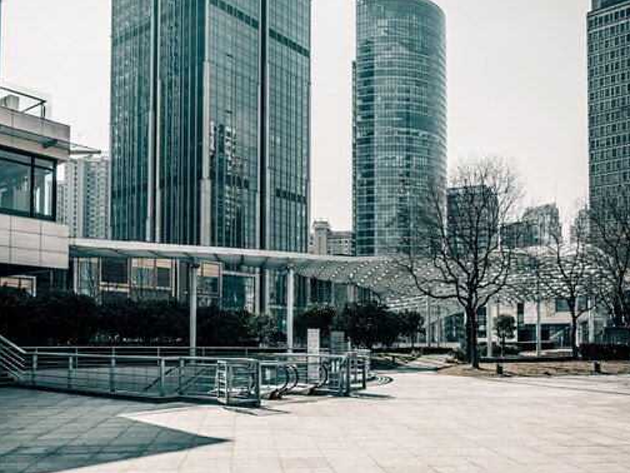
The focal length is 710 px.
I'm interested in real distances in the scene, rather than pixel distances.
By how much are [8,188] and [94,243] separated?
8029 millimetres

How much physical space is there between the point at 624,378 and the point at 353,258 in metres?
16.6

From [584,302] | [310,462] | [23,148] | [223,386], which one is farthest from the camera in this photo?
[584,302]

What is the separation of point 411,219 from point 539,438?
27955 millimetres

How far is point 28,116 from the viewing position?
23.7 meters

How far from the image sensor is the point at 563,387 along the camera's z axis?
79.6ft

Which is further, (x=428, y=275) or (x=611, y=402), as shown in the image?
(x=428, y=275)

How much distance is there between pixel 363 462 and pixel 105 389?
11192mm

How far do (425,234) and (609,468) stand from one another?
91.5 feet

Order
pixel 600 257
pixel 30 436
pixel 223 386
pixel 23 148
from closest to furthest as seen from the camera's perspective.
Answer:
pixel 30 436 < pixel 223 386 < pixel 23 148 < pixel 600 257

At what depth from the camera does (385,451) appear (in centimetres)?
1080

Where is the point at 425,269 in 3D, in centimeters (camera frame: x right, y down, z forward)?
(742, 222, 4738)

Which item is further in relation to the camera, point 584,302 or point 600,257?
point 584,302

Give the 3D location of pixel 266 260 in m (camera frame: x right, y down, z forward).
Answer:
(-2.67, 1.35, 39.13)

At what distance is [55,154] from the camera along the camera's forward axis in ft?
82.1

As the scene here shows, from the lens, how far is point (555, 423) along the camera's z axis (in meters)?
14.2

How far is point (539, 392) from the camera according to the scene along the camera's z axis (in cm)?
2211

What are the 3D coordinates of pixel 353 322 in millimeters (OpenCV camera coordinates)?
(2304, 5179, 42674)

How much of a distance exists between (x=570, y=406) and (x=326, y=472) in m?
10.7

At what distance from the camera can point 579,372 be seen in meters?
32.1

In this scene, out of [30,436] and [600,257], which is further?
[600,257]

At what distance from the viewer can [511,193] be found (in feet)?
119

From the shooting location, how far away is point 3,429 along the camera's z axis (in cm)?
1258
